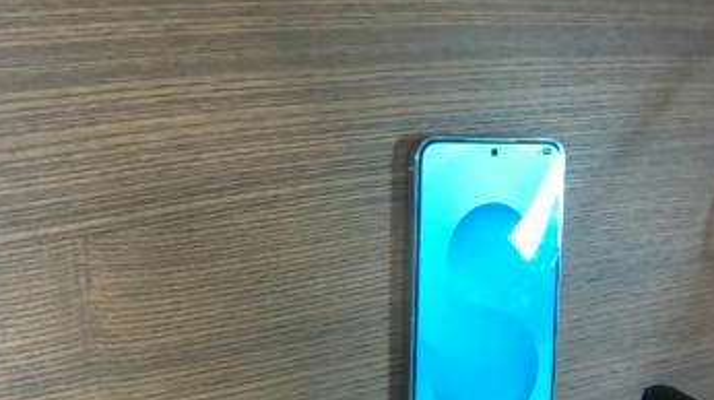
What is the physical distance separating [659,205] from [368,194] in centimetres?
15.2

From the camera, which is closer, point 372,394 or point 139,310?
point 139,310

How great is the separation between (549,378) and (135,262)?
17.9cm

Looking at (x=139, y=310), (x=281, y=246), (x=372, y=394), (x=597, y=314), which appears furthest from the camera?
(x=597, y=314)

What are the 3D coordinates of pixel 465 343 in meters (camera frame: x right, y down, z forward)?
(0.043, 0.057, 0.273)

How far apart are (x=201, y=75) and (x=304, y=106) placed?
0.129 ft

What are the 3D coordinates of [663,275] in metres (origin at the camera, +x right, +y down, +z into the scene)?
(0.145, 0.036, 0.328)

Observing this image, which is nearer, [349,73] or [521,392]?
[349,73]

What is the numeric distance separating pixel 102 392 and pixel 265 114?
0.365 ft

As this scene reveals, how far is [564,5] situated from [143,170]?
19.0 centimetres

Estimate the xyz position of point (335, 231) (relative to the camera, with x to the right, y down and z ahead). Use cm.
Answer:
(-0.9, 1.2, 25.4)

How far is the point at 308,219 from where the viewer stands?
24.9 centimetres

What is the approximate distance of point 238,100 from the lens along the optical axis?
0.234 metres

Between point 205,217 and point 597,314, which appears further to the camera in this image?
point 597,314

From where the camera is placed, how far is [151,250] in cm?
22.5

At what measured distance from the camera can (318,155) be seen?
0.817ft

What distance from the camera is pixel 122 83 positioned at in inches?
8.56

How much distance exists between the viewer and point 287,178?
0.802ft

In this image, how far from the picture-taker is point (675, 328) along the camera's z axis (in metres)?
0.334

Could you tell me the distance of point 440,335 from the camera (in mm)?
268

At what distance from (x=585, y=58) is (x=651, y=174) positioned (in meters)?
0.065

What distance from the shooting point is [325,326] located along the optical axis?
255mm

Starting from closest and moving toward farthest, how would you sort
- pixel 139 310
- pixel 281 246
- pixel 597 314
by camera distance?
pixel 139 310 < pixel 281 246 < pixel 597 314
